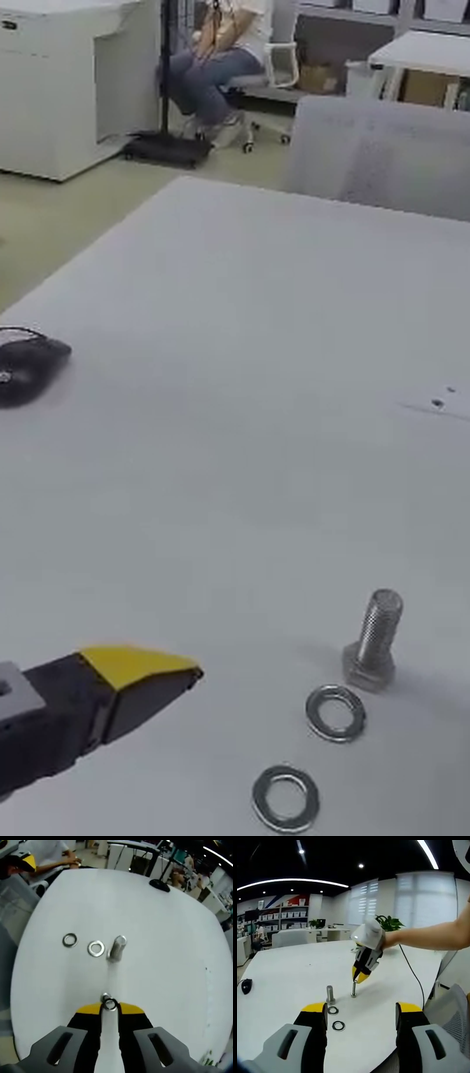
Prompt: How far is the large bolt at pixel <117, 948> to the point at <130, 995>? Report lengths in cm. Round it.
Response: 10 cm.

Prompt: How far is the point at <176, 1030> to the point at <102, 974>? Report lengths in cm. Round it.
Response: 24 cm.

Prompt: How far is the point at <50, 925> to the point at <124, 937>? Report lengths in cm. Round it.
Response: 19 cm.

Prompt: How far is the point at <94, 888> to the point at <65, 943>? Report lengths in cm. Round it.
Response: 22 cm.

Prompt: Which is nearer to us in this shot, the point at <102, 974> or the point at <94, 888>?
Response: The point at <102, 974>.

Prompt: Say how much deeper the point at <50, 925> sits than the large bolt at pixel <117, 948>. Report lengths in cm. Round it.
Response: 5 cm.

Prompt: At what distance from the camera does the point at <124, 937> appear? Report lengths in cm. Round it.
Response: 16 cm.

